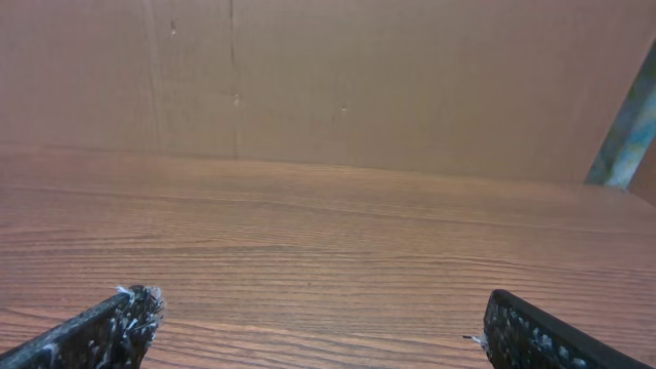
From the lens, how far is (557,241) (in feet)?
1.471

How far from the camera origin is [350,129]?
1.975 ft

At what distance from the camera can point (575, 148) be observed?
23.56 inches

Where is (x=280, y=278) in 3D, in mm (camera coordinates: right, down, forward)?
(-48, 102, 354)

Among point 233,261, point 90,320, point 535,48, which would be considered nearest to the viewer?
point 90,320

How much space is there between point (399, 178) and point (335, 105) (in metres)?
0.173

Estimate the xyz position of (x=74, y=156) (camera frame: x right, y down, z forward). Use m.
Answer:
(-0.458, -0.048, 0.602)

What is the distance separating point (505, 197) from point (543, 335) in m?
0.549

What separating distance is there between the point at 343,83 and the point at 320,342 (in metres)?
0.419

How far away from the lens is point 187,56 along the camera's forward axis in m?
0.561

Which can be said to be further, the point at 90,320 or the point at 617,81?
the point at 617,81

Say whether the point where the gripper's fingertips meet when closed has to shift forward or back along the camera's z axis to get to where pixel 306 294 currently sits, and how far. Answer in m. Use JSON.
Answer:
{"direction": "forward", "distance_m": 0.240}

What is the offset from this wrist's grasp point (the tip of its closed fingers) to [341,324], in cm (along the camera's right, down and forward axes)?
(1.6, 9.6, 21.1)

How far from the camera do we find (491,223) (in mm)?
479

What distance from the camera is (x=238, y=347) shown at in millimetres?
278

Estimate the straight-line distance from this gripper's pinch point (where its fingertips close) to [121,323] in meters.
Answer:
0.050

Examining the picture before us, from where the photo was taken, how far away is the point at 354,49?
1.787 feet

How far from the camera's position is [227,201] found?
1.611 ft

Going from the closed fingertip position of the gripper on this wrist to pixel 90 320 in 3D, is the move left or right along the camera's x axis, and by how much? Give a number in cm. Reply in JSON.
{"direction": "left", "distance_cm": 4.9}

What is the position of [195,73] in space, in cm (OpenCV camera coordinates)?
(-22.4, -18.9, 57.2)

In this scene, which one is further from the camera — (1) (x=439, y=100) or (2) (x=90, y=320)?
(1) (x=439, y=100)

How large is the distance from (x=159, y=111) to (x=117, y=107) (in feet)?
0.255

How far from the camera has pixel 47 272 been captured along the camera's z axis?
1.117 ft

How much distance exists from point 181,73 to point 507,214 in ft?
1.907

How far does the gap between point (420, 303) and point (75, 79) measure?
2.192 ft

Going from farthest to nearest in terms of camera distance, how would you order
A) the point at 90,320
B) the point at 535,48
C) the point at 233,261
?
1. the point at 535,48
2. the point at 233,261
3. the point at 90,320

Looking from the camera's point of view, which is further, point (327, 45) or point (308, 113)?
point (308, 113)
